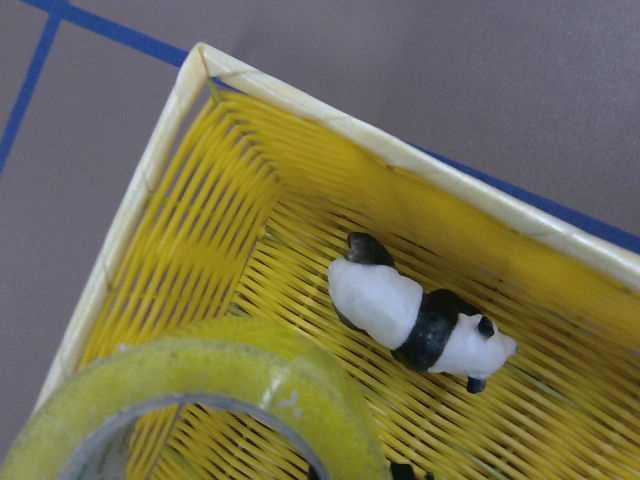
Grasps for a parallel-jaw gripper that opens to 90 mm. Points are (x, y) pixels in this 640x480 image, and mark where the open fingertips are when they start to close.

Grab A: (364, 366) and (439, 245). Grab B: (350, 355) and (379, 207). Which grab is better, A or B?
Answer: A

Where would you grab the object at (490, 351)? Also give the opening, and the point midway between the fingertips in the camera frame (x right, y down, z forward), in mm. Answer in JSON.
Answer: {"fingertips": [[374, 364], [448, 257]], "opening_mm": 59, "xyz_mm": [41, 33, 208]}

